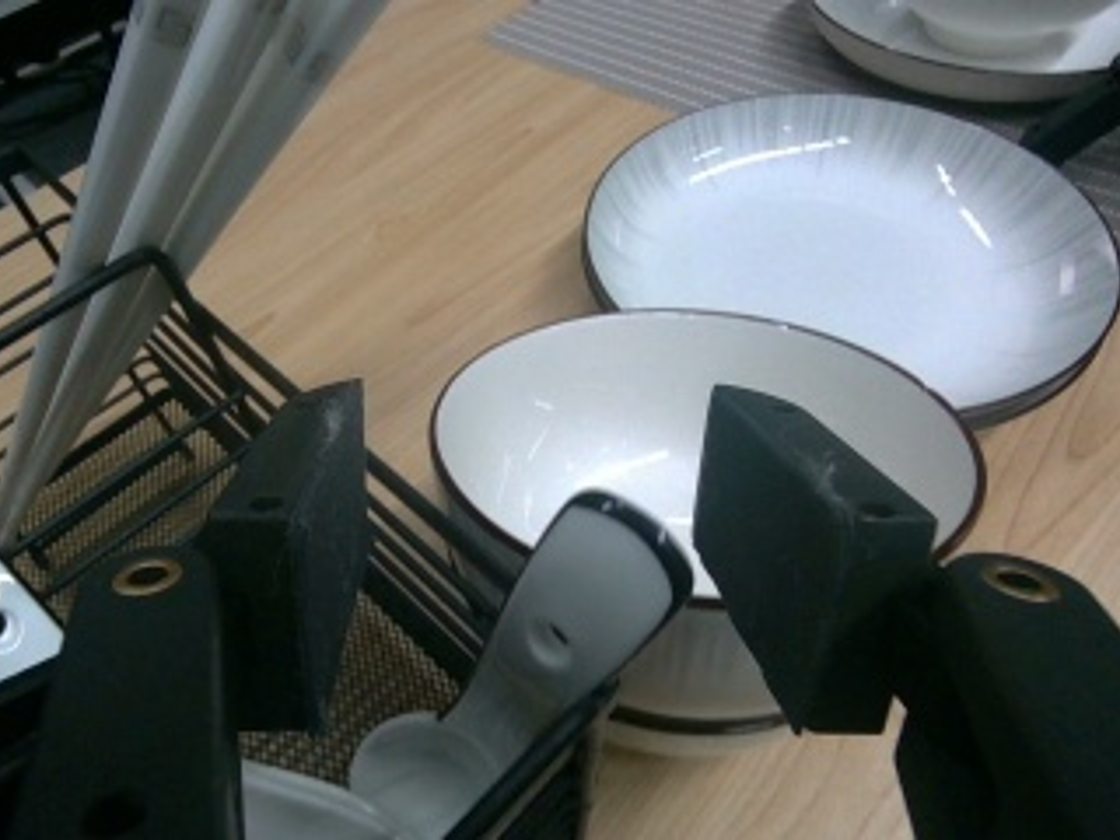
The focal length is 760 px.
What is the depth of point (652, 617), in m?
0.085
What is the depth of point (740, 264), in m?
0.309
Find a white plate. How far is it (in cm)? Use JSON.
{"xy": [848, 218], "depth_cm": 31.7}
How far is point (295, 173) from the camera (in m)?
0.409
